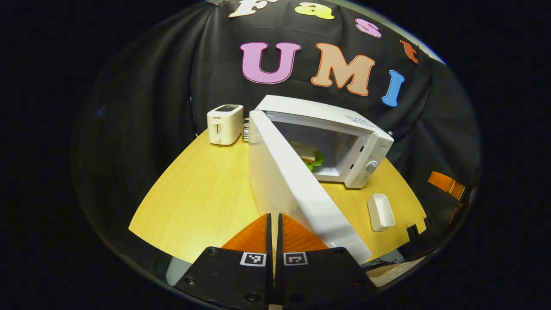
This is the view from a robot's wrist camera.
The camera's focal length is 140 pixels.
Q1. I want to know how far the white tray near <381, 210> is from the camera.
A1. 31.9 cm

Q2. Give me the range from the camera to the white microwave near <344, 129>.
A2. 32.9 cm

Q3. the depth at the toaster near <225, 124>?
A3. 54.8 cm

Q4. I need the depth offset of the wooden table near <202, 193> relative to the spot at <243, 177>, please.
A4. -9.9 cm

